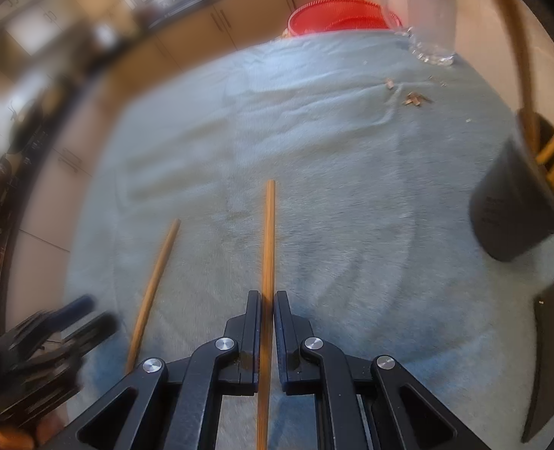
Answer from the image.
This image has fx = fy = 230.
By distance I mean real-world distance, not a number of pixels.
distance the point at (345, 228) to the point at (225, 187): 12cm
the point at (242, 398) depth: 14cm
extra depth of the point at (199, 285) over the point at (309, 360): 12cm
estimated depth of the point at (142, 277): 21cm
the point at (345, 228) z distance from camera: 18cm
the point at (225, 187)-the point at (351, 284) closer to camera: the point at (351, 284)
